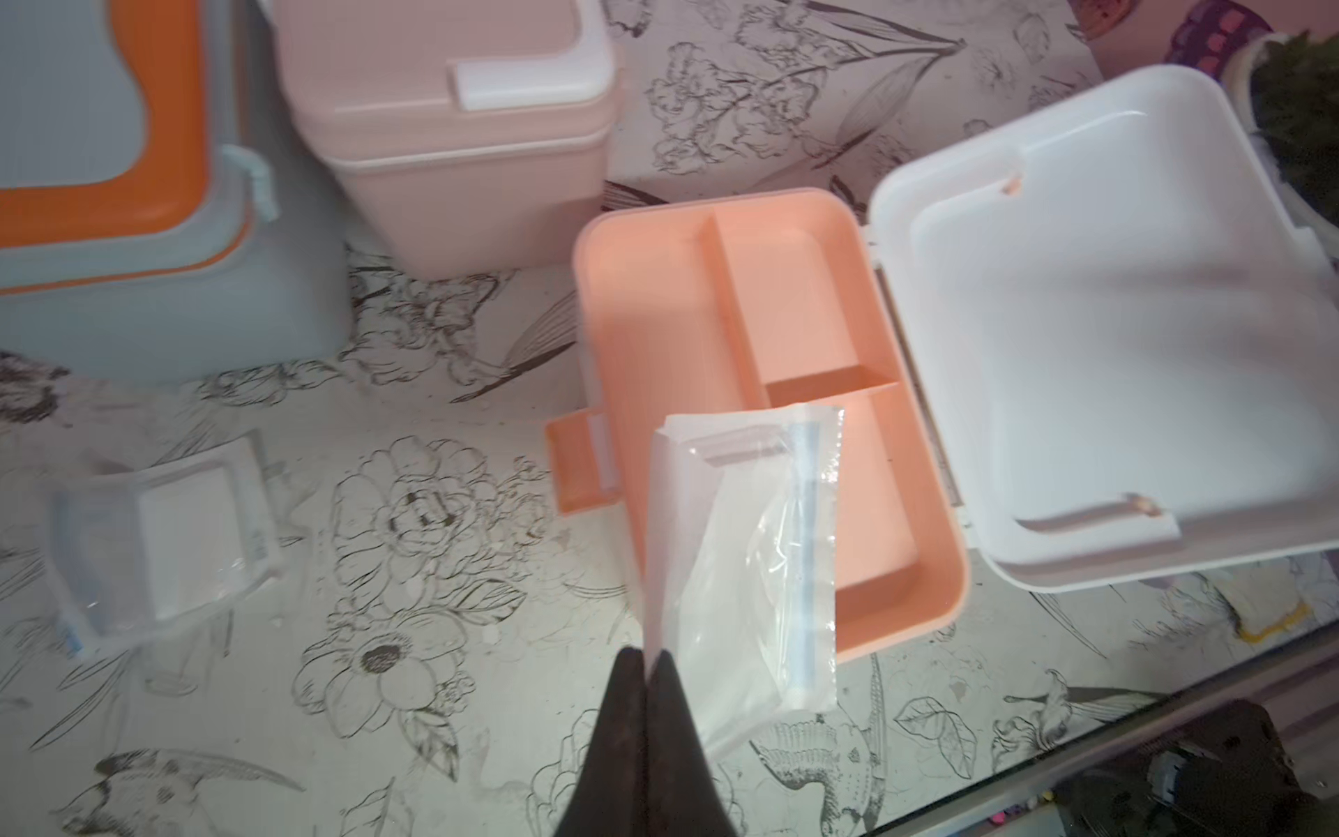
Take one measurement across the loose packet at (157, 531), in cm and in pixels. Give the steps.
Actual size ≈ 9.4 cm
Edges: (141, 470), (182, 626)
Size in the image = √((182 − 141)² + (626 − 470)²) = 161 px
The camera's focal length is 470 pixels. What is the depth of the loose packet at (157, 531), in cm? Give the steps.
Depth = focal length × actual size ÷ size in the image = 470 × 9.4 ÷ 161 = 27.4 cm
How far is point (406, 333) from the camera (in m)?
0.334
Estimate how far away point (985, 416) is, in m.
0.251
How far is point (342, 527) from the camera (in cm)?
30.1
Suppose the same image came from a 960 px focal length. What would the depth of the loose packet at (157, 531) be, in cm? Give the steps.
Depth = focal length × actual size ÷ size in the image = 960 × 9.4 ÷ 161 = 56.0 cm
